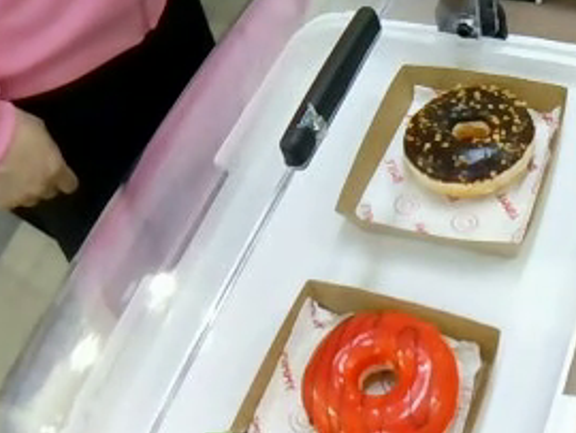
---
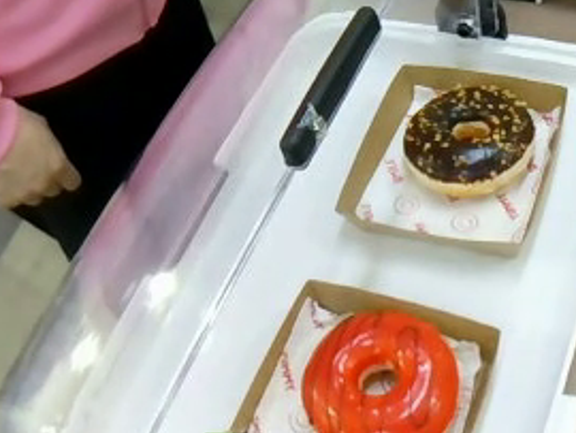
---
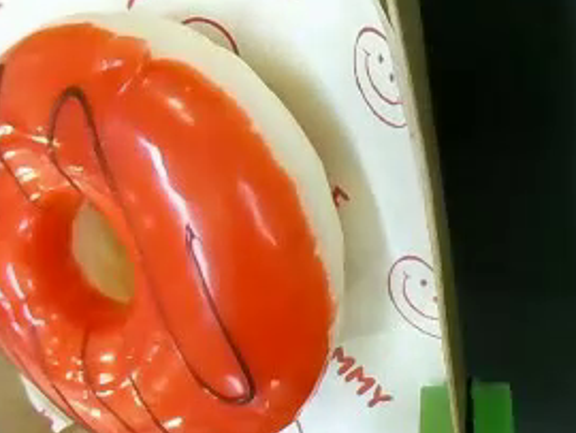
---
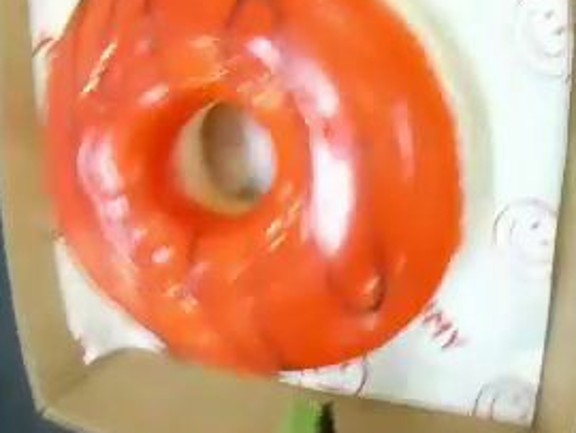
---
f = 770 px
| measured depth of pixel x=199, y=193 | 16.4 cm |
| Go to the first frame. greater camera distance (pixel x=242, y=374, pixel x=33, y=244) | pixel x=33, y=244 |
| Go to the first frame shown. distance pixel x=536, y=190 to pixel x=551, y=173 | 2.0 cm |
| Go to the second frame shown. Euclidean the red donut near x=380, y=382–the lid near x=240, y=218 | 16.1 cm |
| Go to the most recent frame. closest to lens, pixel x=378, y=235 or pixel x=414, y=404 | pixel x=378, y=235 |
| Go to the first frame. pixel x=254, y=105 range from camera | 35.6 cm |
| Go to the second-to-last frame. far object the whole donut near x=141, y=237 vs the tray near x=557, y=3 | the tray |
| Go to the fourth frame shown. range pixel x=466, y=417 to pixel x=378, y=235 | 6.6 cm |
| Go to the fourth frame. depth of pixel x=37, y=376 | 19.4 cm |
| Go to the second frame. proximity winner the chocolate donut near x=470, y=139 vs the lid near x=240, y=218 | the lid |
